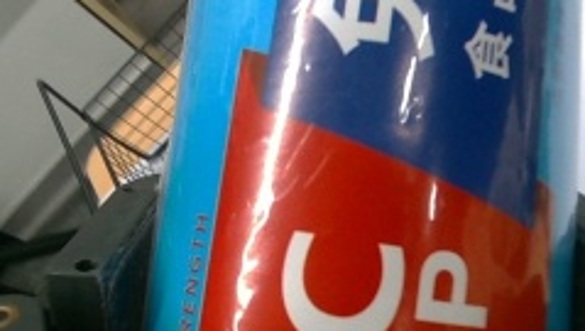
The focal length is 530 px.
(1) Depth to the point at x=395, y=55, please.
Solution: 6.2 cm
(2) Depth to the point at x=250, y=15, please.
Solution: 6.6 cm
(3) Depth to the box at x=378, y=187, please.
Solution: 6.0 cm
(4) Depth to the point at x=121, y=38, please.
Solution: 132.4 cm
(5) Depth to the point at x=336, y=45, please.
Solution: 6.3 cm
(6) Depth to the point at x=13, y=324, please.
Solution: 6.4 cm
